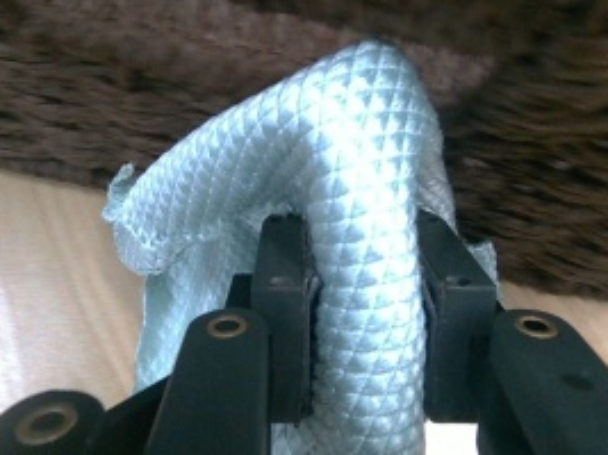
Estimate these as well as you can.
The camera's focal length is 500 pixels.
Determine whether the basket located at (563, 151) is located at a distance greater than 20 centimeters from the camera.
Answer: No.
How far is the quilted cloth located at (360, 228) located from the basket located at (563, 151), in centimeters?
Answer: 4.5
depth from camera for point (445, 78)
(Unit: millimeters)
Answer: 72
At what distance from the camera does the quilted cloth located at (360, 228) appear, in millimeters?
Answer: 72
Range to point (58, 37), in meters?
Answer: 0.092
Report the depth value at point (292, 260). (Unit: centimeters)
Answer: 7.8
